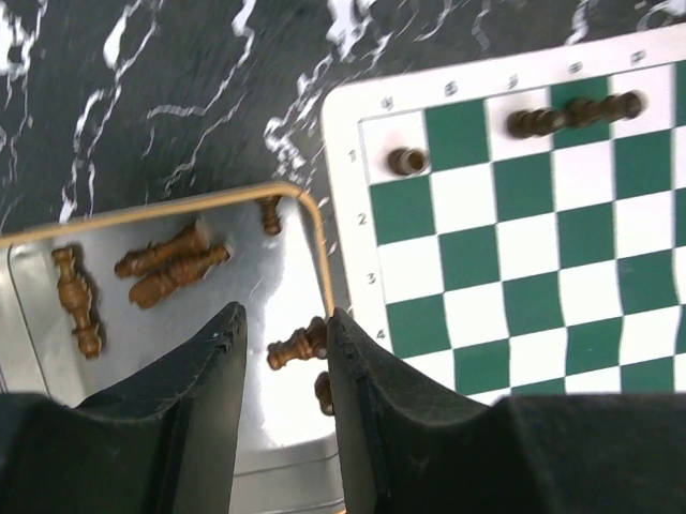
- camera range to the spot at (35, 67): 23.7 centimeters
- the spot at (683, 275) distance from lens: 31.5 centimeters
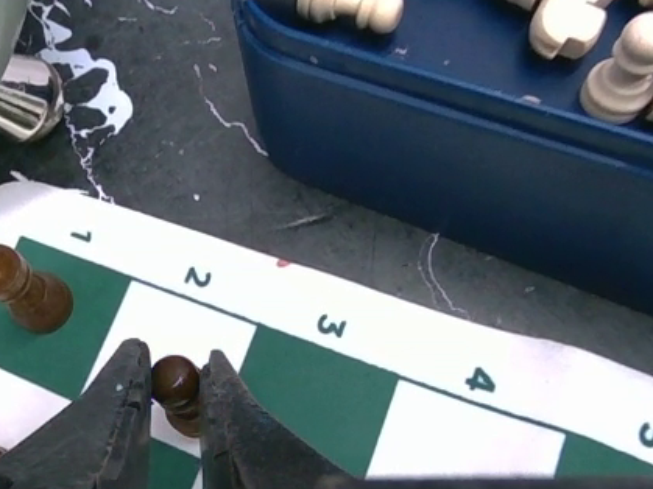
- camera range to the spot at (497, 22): 20.3 centimeters
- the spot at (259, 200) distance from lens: 18.7 centimeters
